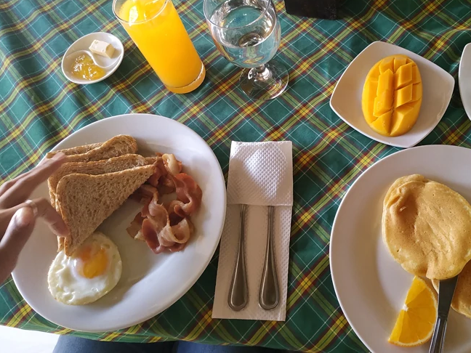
Prompt: If I'm looking through this camera, how far away is the white saucer at 355,86, in metres? Leave out the unit.
Response: 0.604

Prompt: How far off is the wine glass at 248,35 from the toast slice at 97,168, in metres? Leave out the unit.
Response: 0.227

Prompt: What's the range from the camera to the glass of orange juice at 159,35, in metres? Leave out the unit.
Response: 0.576

Prompt: From this vantage point, how far off is the white round plate at 137,258, in metres? Leave out the unit.
Response: 0.538

Prompt: what is distance between the white round plate at 137,258 and the glass of orange juice at 159,35
Use metres. Leave out the unit.
Response: 0.251

